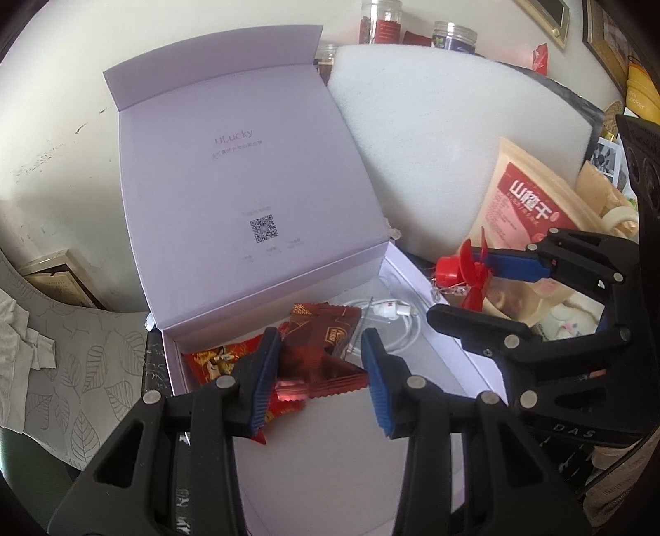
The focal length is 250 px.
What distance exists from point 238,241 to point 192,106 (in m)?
0.144

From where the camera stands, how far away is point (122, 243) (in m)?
0.459

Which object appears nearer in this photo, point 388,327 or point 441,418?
point 441,418

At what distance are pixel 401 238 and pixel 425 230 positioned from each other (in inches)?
1.34

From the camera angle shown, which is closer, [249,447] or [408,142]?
[249,447]

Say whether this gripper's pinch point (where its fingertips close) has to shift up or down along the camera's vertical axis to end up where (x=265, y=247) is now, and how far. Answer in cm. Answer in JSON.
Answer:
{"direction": "up", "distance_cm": 4.9}

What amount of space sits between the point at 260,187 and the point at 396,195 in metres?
0.140

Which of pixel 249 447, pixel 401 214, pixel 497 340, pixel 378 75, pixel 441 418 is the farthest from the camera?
pixel 401 214

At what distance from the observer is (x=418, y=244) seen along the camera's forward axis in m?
0.285

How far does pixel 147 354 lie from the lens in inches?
8.17

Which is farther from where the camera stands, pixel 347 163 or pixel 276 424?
pixel 347 163

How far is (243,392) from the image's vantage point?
0.073 metres

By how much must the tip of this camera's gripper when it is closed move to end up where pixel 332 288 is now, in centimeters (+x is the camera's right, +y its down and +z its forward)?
(1.1, -1.2, 11.4)

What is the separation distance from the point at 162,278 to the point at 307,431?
168mm

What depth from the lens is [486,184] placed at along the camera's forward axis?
7.84 inches

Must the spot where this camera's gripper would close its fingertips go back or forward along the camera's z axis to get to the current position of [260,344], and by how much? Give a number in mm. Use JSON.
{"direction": "back", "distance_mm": 29}

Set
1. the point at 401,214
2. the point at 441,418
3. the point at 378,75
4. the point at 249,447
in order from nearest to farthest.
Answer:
1. the point at 441,418
2. the point at 249,447
3. the point at 378,75
4. the point at 401,214

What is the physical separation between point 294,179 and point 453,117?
0.160 meters

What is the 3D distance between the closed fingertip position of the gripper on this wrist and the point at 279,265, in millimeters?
84

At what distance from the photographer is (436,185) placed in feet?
0.742

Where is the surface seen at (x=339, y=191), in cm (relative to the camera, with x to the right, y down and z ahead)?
(1.6, -6.6, 22.0)

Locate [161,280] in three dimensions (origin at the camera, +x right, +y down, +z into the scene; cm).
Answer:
(-12.5, 1.2, 16.9)

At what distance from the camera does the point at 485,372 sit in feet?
0.534

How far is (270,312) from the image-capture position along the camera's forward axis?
0.221 metres

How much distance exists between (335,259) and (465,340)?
5.31 inches

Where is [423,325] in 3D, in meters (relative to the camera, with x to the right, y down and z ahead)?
(0.098, 0.058, 0.226)

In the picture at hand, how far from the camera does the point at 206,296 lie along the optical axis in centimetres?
18.0
